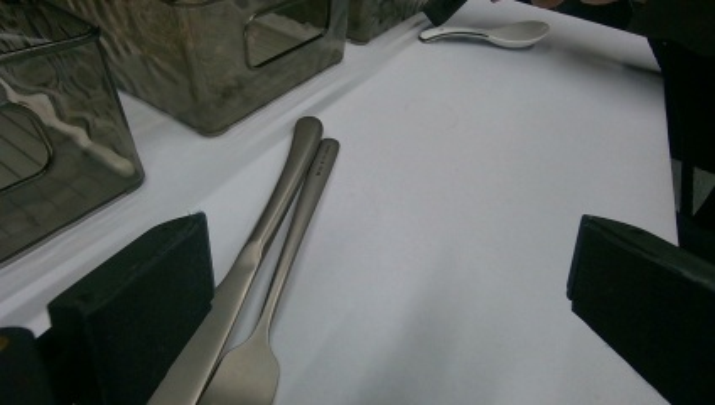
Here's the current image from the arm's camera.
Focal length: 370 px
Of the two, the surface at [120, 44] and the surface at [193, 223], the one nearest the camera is the surface at [193, 223].
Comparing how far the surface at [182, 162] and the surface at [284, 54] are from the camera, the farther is the surface at [284, 54].
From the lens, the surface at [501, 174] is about 23.4 centimeters away.
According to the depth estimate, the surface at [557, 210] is 21.7 centimeters from the camera.
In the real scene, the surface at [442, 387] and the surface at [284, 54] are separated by 21.3 centimeters, point to point.
